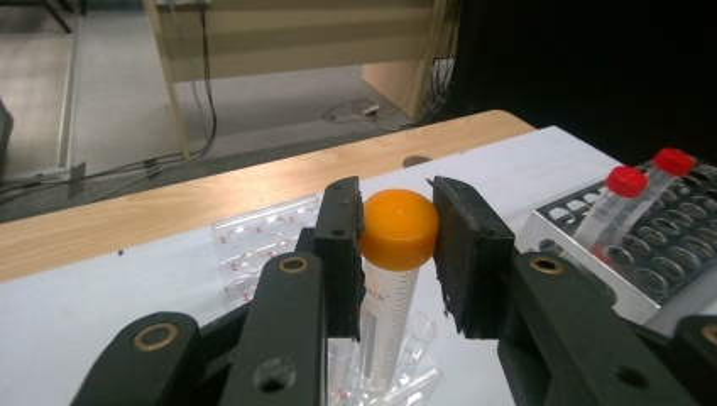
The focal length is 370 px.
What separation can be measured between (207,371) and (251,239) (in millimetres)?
188

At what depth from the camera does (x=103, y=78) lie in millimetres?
2069

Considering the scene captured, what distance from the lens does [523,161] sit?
0.48 m

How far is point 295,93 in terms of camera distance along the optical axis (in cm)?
216.0

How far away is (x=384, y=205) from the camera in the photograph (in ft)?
0.33

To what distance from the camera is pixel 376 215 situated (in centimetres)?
9.8

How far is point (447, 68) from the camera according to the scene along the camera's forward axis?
6.115 ft

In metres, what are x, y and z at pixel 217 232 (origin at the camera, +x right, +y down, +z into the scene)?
(-0.094, 0.020, 0.245)

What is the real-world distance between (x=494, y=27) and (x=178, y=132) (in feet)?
4.20

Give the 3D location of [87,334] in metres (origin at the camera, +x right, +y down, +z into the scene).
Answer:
(-0.191, 0.092, 0.257)

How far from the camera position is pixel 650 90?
35.48 inches

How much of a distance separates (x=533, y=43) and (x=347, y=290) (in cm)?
133.4

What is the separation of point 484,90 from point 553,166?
104.2cm

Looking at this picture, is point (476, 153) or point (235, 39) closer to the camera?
point (476, 153)

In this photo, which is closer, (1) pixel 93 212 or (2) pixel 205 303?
(2) pixel 205 303

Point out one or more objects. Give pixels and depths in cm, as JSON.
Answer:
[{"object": "red-capped tubes", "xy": [621, 198], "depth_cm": 23.8}, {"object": "metal rack", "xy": [592, 254], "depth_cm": 26.1}, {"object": "orange-capped tube", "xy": [384, 293], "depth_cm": 10.5}]

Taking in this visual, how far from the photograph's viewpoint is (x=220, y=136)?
5.694 ft

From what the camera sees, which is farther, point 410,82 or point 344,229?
point 410,82
